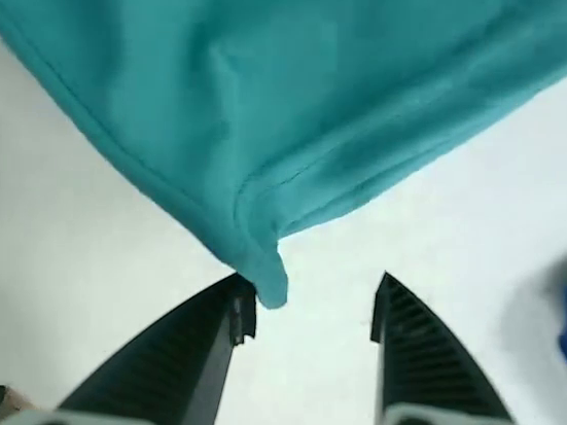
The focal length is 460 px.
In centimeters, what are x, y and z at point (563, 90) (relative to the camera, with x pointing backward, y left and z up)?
(-15.9, -9.5, 4.2)

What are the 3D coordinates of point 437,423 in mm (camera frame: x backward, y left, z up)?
(-76, -25, -35)

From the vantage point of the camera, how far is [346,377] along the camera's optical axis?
0.204m

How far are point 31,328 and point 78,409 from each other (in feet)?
0.430

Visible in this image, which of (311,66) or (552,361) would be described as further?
(552,361)

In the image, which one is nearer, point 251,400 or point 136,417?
point 136,417

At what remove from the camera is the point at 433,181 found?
0.560 ft

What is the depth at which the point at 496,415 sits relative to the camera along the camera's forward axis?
0.261 ft

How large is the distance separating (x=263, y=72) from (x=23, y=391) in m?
0.173

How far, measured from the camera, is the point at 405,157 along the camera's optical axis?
6.29 inches

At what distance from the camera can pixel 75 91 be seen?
14.8cm

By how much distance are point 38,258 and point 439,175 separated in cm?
15.5

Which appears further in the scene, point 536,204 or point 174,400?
point 536,204

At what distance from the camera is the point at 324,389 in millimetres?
206

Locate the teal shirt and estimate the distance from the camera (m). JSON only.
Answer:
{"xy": [249, 96], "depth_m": 0.152}

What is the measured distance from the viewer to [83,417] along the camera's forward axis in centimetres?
7.5

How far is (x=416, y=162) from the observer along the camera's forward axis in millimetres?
165

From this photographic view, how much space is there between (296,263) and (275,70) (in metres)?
0.074
